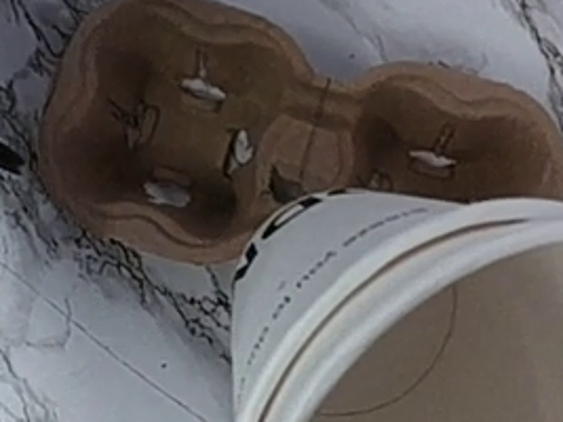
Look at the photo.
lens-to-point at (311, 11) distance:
33.3 cm
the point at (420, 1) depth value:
33.4 cm
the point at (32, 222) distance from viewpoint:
32.3 cm
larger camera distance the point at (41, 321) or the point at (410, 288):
The point at (41, 321)
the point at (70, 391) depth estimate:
31.6 cm
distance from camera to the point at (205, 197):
32.1 cm
